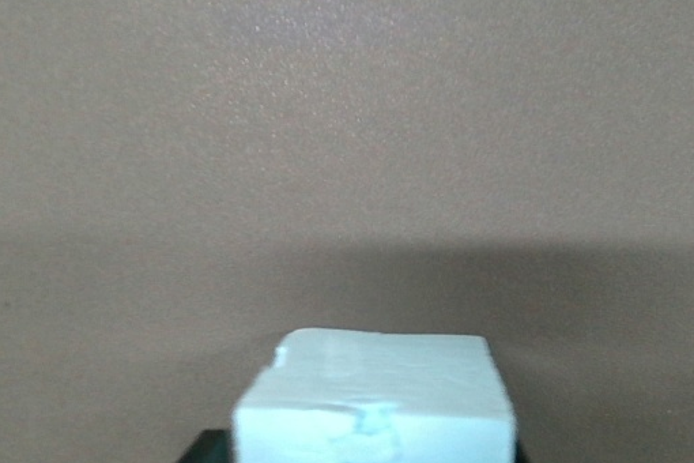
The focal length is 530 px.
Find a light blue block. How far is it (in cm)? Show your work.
Position in the image: (376, 440)
Endpoints: (236, 459), (512, 459)
Apparent size = 512 − 236 = 276 px
Real size ≈ 5.8 cm
Depth = focal length × real size / apparent size = 530 × 5.8 / 276 = 11.1 cm
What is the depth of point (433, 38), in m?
0.148
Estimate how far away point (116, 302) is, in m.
0.167
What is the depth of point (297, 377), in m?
0.125
